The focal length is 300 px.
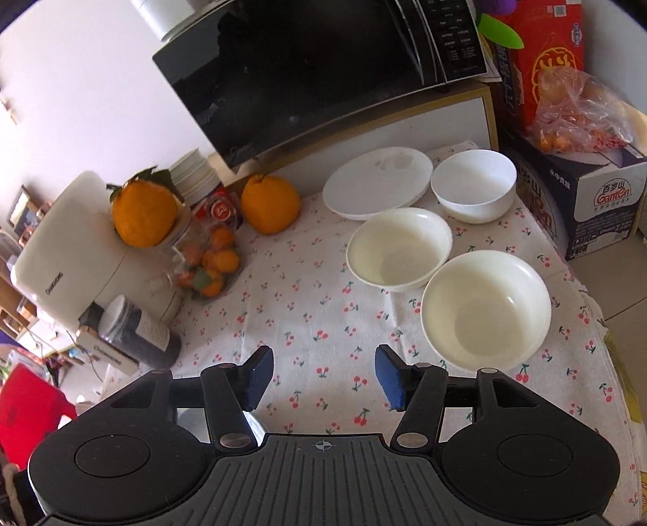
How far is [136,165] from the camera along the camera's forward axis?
64.2 cm

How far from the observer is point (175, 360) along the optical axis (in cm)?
41.6

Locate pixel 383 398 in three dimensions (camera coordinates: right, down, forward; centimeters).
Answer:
(5.4, 11.1, 26.3)

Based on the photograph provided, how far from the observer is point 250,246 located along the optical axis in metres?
0.502

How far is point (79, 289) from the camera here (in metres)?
0.348

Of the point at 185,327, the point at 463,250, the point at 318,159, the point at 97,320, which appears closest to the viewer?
the point at 463,250

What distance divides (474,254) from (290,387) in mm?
232

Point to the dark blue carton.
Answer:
(598, 202)

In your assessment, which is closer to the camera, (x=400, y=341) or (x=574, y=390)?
(x=574, y=390)

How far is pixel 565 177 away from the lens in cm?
41.6

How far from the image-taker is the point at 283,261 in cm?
44.8

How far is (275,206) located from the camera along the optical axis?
0.455 m

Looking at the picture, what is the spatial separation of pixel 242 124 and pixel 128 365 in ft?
1.363

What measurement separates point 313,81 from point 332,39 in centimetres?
7.1

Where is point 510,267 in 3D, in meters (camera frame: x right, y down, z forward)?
(0.170, -0.010, 0.239)

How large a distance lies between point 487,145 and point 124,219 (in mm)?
621

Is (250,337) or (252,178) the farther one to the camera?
(252,178)

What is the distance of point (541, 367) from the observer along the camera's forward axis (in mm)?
209
